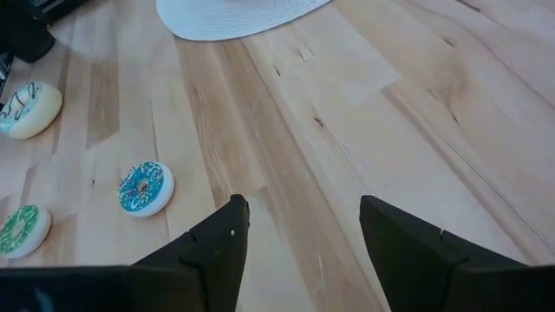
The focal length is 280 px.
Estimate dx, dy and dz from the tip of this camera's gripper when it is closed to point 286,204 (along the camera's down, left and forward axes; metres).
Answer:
(0.013, 0.005, 0.089)

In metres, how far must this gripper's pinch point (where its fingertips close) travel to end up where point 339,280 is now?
0.08

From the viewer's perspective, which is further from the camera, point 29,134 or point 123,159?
point 29,134

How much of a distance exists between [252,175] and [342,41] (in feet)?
0.48

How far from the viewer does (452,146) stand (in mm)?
179

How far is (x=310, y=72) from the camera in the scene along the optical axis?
251 millimetres

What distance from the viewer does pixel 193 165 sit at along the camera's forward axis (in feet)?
0.81

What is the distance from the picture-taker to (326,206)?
0.618ft

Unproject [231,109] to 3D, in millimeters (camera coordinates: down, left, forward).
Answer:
(-46, 44, 263)

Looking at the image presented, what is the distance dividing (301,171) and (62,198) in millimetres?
251

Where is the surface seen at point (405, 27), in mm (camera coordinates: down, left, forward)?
(-112, -108, 239)

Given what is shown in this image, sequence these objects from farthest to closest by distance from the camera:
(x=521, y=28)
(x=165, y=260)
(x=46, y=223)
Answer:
(x=46, y=223) > (x=521, y=28) > (x=165, y=260)

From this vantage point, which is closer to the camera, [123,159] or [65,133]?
[123,159]

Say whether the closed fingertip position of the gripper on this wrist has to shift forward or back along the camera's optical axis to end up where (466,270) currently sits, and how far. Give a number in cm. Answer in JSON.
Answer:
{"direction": "back", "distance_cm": 5.4}

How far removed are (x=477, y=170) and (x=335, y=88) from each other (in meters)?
0.12

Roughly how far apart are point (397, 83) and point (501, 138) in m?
0.08

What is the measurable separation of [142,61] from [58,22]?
32.4 centimetres

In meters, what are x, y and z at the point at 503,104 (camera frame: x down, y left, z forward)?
(-0.035, -0.145, 0.181)

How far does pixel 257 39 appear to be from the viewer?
0.30 metres

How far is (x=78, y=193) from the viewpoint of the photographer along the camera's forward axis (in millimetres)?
280

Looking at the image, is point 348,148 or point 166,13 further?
point 166,13

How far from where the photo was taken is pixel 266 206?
0.20m

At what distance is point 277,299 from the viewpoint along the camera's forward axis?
0.17 meters

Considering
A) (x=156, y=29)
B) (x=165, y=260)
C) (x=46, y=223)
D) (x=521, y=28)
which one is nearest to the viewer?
(x=165, y=260)

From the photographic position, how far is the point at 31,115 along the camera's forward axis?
0.34 metres

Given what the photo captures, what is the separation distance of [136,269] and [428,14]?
28.3cm

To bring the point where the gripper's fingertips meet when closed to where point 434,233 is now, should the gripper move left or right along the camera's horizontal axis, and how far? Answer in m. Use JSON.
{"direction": "right", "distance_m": 0.030}
